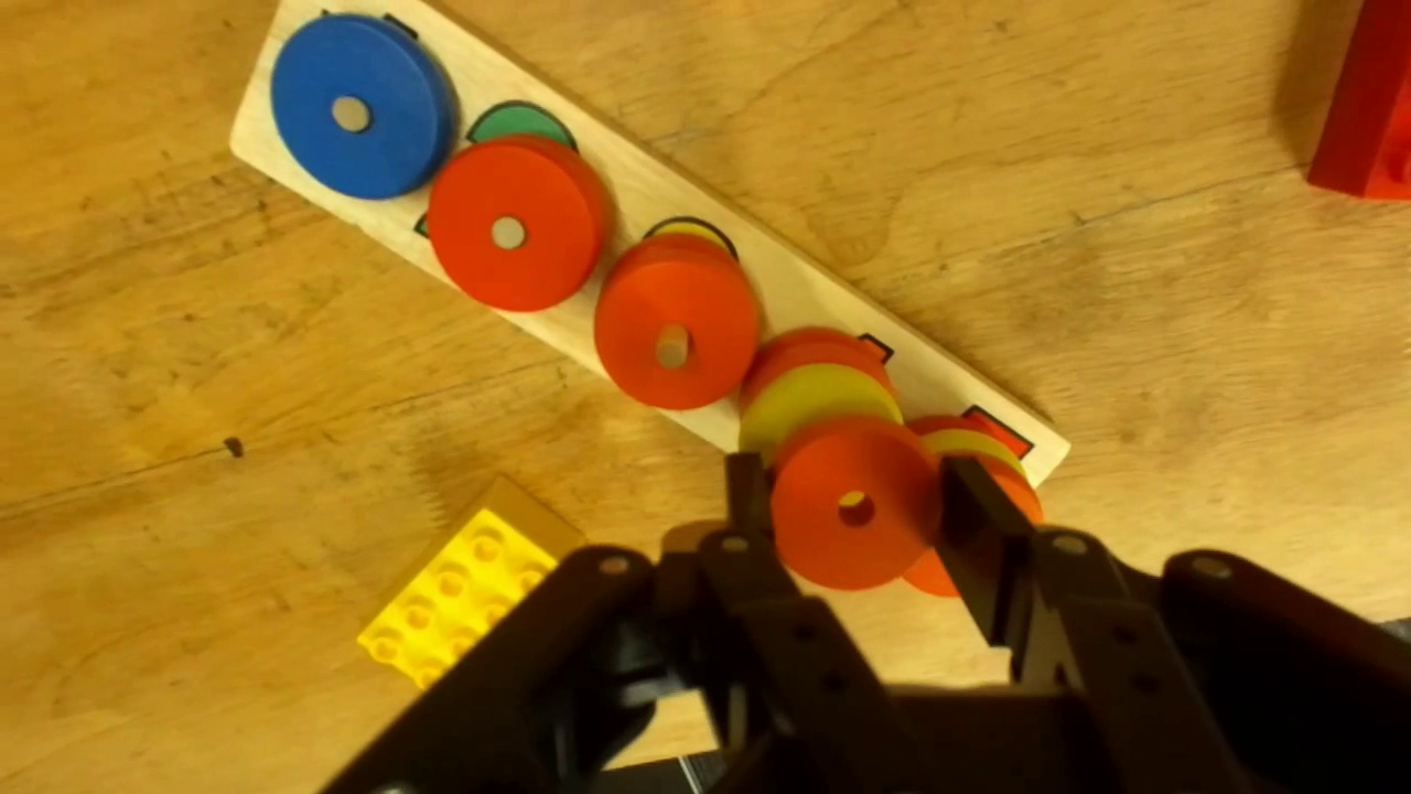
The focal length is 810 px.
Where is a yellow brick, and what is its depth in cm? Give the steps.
Position in the image: (516, 538)
Opposite edges: (388, 664), (545, 507)
Span in pixels = √((545 − 388)² + (664 − 507)²) = 222 px
Physical span ≈ 6.4 cm
Distance = focal length × physical span ÷ span in pixels = 810 × 6.4 ÷ 222 = 23.4 cm
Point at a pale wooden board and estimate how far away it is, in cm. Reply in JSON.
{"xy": [806, 299], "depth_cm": 19.9}
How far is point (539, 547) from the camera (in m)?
0.219
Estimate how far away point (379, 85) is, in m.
0.171
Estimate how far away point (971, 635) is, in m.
0.251
